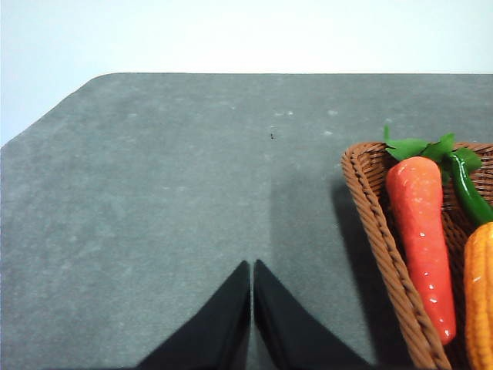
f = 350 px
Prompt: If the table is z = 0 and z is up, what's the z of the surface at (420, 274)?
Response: Measured up from the table, the surface at (420, 274) is at 0.037 m.

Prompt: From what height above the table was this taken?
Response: The lens's height over the table is 0.212 m.

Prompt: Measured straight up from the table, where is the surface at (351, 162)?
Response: The surface at (351, 162) is 0.065 m above the table.

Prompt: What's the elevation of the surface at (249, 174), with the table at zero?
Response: Relative to the table, the height of the surface at (249, 174) is 0.000 m.

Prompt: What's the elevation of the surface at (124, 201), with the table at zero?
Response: The surface at (124, 201) is 0.000 m above the table.

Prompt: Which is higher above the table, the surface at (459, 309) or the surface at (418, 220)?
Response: The one that's higher is the surface at (418, 220).

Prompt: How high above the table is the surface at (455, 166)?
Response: Measured up from the table, the surface at (455, 166) is at 0.059 m.

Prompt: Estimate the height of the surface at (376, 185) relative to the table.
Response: Relative to the table, the height of the surface at (376, 185) is 0.036 m.

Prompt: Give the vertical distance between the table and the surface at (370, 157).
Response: Measured up from the table, the surface at (370, 157) is at 0.058 m.

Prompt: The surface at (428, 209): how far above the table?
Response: The surface at (428, 209) is 0.056 m above the table.

